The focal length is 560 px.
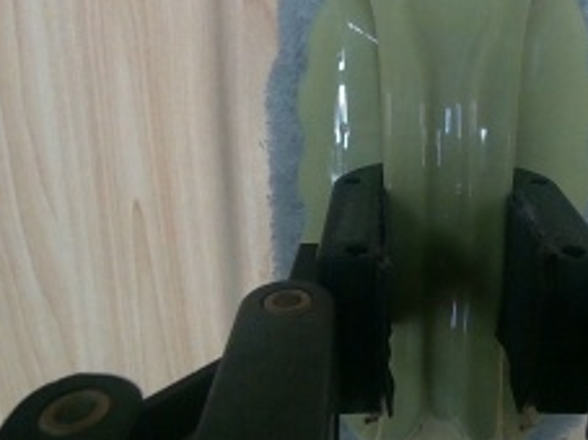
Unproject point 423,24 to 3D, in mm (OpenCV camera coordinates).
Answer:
(21, -32, 89)

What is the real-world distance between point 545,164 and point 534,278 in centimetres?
4.1

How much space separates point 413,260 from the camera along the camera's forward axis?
93mm

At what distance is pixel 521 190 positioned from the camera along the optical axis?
0.298 ft

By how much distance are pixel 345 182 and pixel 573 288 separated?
1.70 inches

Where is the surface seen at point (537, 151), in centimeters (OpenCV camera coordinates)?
(4.8, -1.4, 10.6)

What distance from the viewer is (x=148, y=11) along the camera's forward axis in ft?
0.691

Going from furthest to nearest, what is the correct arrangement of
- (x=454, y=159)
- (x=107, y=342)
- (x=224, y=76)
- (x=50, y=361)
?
(x=50, y=361), (x=107, y=342), (x=224, y=76), (x=454, y=159)

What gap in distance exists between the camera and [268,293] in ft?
0.253

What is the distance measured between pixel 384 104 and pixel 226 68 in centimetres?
11.8

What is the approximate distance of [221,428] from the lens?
56mm

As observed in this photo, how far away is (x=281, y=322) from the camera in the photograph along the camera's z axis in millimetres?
71

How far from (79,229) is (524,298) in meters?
0.213

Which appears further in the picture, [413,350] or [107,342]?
[107,342]

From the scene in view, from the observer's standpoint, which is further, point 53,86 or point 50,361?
point 50,361

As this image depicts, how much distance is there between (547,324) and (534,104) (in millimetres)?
48

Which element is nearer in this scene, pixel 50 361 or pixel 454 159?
pixel 454 159

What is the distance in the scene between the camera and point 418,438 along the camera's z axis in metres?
0.099

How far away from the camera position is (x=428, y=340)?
0.095 m

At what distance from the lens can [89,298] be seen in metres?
0.260

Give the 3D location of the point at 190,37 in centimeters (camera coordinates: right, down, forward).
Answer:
(-3.5, -6.4, 20.4)

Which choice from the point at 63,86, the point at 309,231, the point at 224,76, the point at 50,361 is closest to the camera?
the point at 309,231

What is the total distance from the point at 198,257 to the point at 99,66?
83mm
